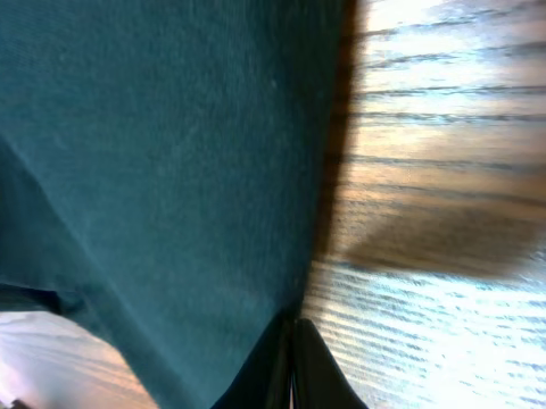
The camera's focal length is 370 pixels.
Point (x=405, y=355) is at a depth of 10.7 cm.
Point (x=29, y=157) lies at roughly 17.4 cm from the camera.
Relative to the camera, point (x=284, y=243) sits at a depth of 11.3 cm.
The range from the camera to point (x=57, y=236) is 20.1 cm.
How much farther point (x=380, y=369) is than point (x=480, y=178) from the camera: 4.0 cm.
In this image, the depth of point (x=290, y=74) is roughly 8.8 cm.
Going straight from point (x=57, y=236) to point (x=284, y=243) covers 14.7 cm.
